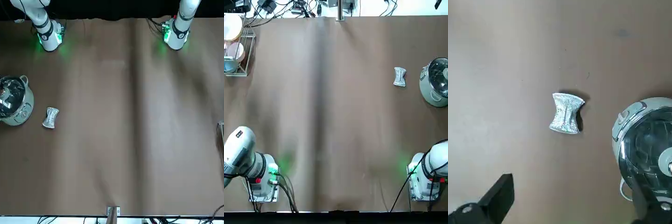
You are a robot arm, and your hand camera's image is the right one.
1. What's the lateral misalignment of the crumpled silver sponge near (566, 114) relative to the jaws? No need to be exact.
Approximately 5 cm to the left.
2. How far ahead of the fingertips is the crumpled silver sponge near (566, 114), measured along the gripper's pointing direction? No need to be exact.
Roughly 43 cm.
